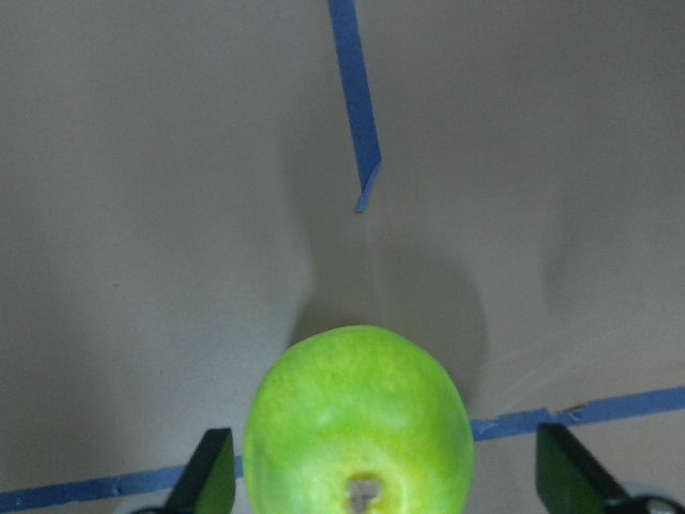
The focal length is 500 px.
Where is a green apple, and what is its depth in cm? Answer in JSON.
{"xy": [358, 411], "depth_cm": 15.7}
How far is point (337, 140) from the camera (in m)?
0.195
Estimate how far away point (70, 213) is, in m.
0.205
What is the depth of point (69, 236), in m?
0.207
